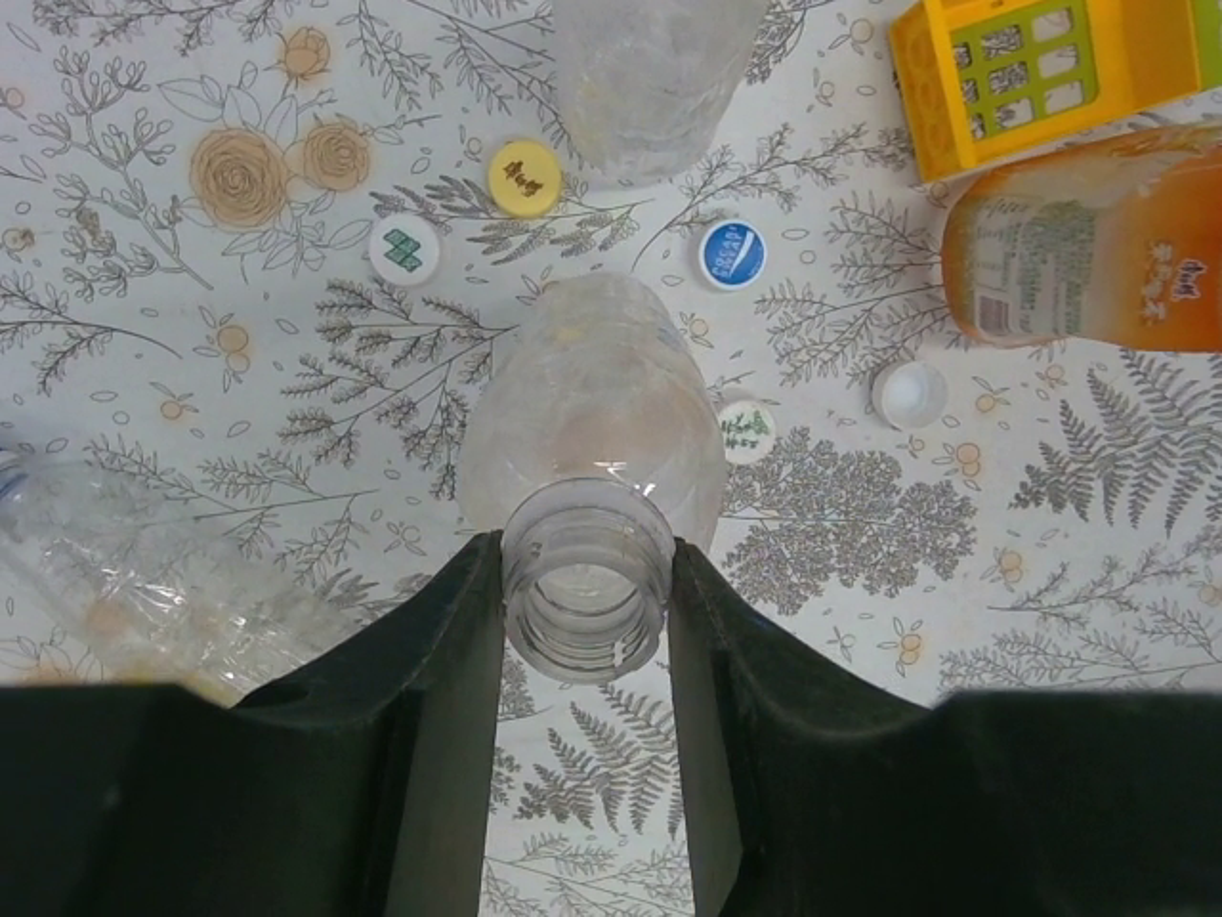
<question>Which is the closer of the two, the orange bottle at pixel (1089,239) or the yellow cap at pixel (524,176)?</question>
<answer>orange bottle</answer>
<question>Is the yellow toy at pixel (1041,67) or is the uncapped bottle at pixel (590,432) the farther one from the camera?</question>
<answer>yellow toy</answer>
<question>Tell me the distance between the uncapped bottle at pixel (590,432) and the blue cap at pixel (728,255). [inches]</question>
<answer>7.0</answer>
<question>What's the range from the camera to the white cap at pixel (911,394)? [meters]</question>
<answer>0.327</answer>
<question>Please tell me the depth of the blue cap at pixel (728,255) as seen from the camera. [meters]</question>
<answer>0.304</answer>
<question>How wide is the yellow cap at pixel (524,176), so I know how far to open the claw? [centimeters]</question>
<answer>3.0</answer>
